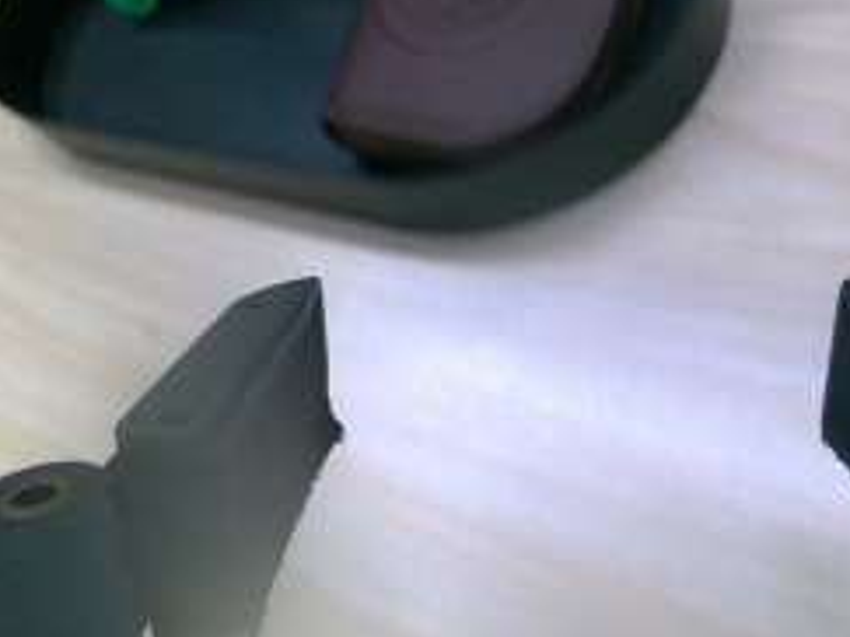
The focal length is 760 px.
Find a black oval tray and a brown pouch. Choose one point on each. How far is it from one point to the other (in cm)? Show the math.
Black oval tray: at (187, 89), depth ≈ 29.1 cm
Brown pouch: at (498, 15), depth ≈ 21.1 cm
Difference across the image ≈ 12.1 cm
Depth difference = 29.1 - 21.1 = 8.0 cm
Straight-line distance = √(difference across the image² + depth difference²) = √(12.1² + 8.0²) = 14.5 cm
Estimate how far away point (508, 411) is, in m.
0.192
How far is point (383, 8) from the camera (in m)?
0.226
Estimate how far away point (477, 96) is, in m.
0.204
